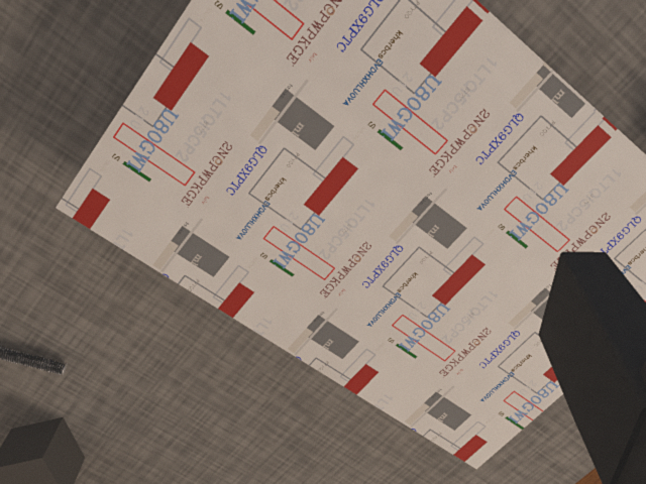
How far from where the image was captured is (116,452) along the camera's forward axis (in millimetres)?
313

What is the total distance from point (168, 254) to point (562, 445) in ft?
0.729

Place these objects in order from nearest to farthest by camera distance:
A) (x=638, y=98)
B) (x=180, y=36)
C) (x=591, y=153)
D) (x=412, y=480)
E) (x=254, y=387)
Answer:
(x=180, y=36) < (x=591, y=153) < (x=638, y=98) < (x=254, y=387) < (x=412, y=480)

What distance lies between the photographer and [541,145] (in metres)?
0.218

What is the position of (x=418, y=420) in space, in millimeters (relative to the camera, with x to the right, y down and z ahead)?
(41, 76, 268)

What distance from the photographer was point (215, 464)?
318 millimetres

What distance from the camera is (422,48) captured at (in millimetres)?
203

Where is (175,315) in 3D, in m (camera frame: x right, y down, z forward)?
(-0.066, 0.033, 0.280)

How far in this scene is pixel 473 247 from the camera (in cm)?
23.4

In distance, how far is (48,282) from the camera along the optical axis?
0.890 ft

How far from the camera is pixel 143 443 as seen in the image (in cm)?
31.1

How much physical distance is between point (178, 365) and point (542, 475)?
0.196 meters

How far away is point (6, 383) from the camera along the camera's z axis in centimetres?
29.3

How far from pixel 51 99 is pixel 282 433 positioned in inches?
7.26

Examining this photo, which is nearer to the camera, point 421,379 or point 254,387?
point 421,379

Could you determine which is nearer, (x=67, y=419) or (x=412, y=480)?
(x=67, y=419)

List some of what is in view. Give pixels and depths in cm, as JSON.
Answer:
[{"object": "bolt", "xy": [31, 360], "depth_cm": 28.1}, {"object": "block", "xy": [40, 455], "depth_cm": 28.0}, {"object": "book", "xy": [371, 197], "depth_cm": 22.4}]

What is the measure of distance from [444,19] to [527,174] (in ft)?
0.203
